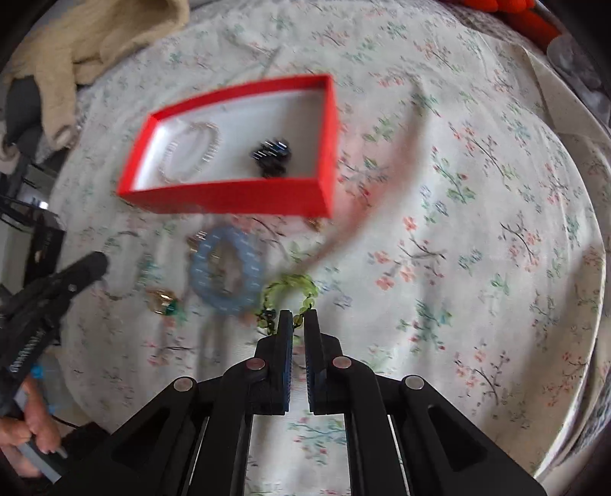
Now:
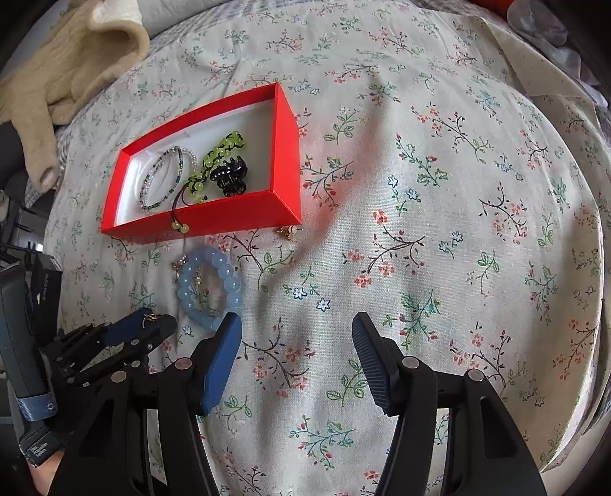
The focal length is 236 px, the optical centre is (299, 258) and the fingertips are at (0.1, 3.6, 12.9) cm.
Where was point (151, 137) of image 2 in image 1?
[184, 107]
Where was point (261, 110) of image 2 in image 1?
[307, 98]
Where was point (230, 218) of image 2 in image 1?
[261, 200]
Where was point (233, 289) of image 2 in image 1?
[252, 273]
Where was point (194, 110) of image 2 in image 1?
[234, 86]
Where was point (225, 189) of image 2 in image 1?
[265, 170]
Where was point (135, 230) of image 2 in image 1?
[153, 198]
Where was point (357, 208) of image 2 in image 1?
[389, 211]
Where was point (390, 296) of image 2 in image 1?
[407, 302]
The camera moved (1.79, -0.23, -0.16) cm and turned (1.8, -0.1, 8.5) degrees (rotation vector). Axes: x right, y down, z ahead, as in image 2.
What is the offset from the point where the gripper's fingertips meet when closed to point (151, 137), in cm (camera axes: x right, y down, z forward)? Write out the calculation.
Same point in image 1: (184, 107)
Lens distortion: too large to triangulate
Estimated depth ≈ 17.1 cm
Right of the camera ≈ -14.1 cm
Down from the camera ≈ -11.6 cm
From the fingertips = (right, down, depth) - fingertips = (-14.1, -11.6, 17.1) - (0.1, 3.6, 12.9) = (-14.2, -15.2, 4.2) cm
Between the fingers? no
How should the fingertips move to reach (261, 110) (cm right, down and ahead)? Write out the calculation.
Same point in image 1: (307, 98)
Lens distortion: too large to triangulate
Estimated depth ≈ 14.8 cm
Right of the camera ≈ -2.8 cm
Down from the camera ≈ -10.9 cm
From the fingertips = (right, down, depth) - fingertips = (-2.8, -10.9, 14.8) - (0.1, 3.6, 12.9) = (-2.9, -14.5, 1.9) cm
Between the fingers? no
